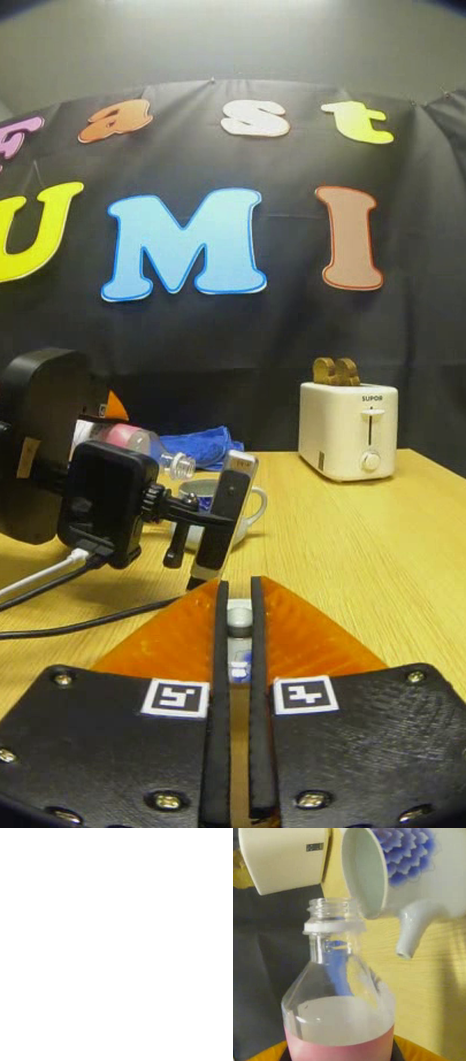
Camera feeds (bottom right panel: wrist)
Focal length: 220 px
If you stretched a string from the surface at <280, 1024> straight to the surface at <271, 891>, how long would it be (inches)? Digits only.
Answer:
15
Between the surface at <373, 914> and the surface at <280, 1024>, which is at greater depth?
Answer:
surface at <280, 1024>
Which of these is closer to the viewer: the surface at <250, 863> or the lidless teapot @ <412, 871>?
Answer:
lidless teapot @ <412, 871>
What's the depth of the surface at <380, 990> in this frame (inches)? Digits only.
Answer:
4
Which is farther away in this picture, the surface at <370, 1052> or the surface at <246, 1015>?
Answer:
surface at <246, 1015>
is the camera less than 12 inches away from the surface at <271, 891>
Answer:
no
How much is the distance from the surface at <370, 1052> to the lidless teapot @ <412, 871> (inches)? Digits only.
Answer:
4
